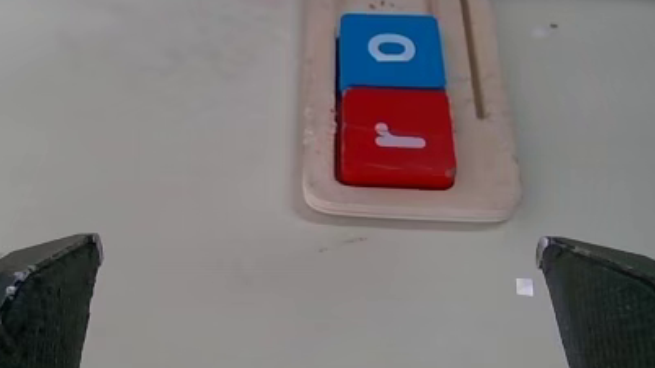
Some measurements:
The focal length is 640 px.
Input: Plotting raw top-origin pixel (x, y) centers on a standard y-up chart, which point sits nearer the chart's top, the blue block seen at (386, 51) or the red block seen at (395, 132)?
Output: The red block.
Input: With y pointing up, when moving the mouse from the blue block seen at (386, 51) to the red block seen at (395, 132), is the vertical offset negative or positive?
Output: Negative.
